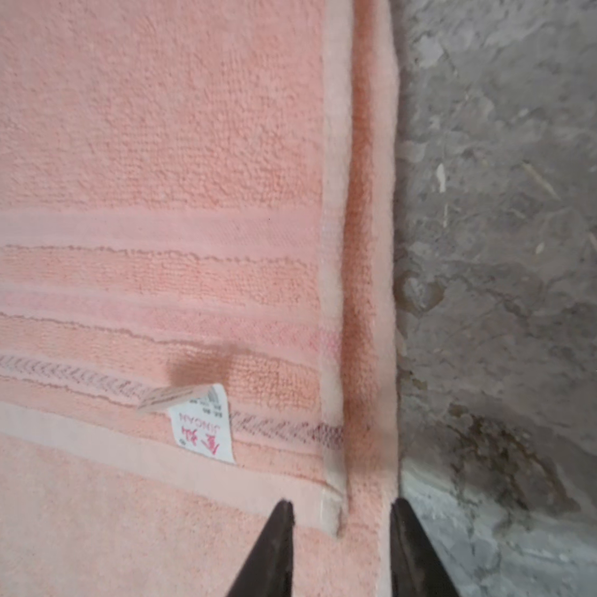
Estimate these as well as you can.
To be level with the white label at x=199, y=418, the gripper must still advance 4 cm.
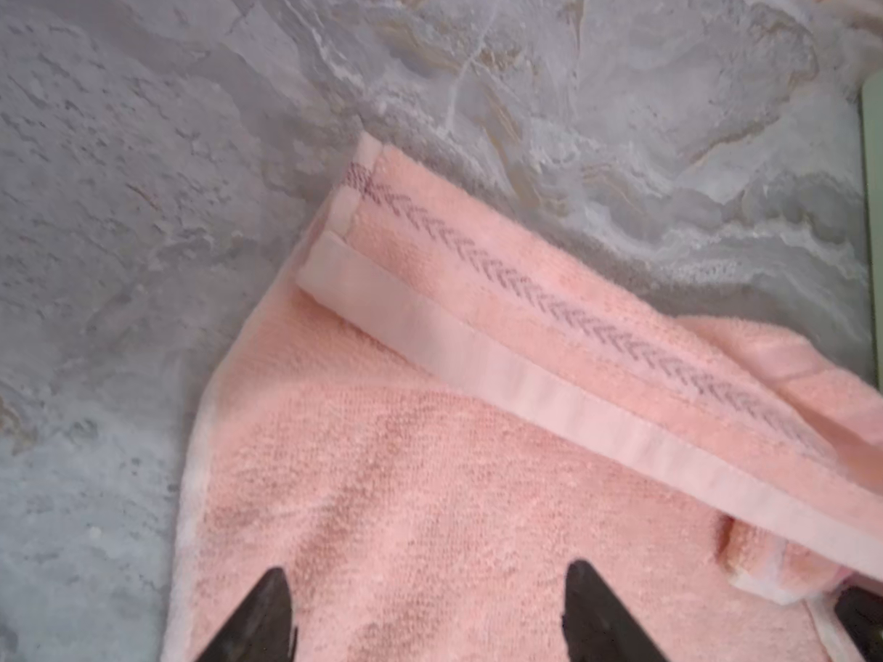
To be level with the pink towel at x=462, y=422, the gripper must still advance 8 cm.
